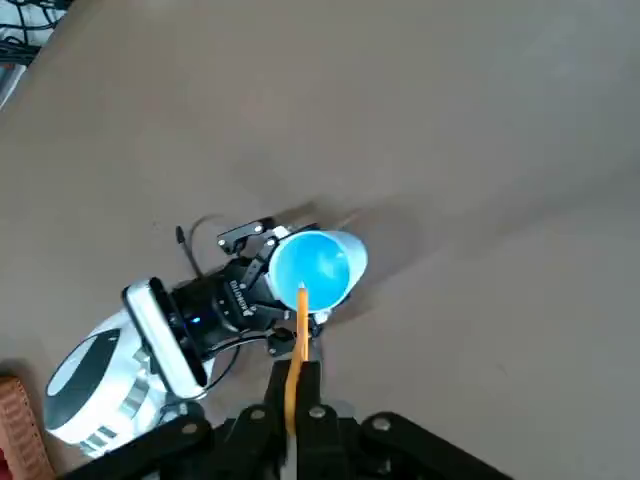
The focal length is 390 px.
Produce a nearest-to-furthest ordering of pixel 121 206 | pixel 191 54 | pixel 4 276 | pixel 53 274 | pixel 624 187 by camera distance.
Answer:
pixel 624 187
pixel 191 54
pixel 121 206
pixel 53 274
pixel 4 276

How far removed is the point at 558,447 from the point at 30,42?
815 mm

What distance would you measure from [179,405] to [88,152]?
38.0 cm

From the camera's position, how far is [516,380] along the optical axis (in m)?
0.38

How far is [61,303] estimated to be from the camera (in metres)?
0.62

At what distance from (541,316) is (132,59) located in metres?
0.55

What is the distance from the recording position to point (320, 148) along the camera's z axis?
41.2 centimetres

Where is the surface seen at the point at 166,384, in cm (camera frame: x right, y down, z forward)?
(-13.8, 12.8, 34.4)

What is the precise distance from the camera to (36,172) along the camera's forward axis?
58.7 cm

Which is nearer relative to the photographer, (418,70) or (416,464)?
(416,464)

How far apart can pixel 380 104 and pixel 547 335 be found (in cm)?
27.3

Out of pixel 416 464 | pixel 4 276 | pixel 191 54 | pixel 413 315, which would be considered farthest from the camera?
pixel 4 276

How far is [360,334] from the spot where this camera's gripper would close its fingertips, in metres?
0.29

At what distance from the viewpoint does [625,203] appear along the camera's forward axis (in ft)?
1.06

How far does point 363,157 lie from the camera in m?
0.40

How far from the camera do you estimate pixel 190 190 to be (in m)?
0.48

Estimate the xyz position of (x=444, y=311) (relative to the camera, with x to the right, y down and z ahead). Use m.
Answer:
(0.126, 0.071, 0.395)

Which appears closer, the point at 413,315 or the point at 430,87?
the point at 430,87

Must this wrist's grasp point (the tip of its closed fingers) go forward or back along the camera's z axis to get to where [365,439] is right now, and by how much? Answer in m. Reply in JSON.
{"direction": "back", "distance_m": 0.054}

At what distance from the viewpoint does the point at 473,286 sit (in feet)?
1.25

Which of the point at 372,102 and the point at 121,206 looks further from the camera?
the point at 121,206

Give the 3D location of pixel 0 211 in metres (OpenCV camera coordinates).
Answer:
(-0.532, -0.050, 0.637)

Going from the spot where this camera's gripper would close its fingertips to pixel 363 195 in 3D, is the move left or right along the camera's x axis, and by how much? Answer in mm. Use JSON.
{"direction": "right", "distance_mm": 52}

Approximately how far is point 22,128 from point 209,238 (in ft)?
1.20

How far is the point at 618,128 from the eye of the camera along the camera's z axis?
1.032 feet

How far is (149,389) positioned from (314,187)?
25.7 cm

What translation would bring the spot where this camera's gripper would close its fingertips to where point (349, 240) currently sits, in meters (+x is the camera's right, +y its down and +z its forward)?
(0.035, -0.056, 0.211)
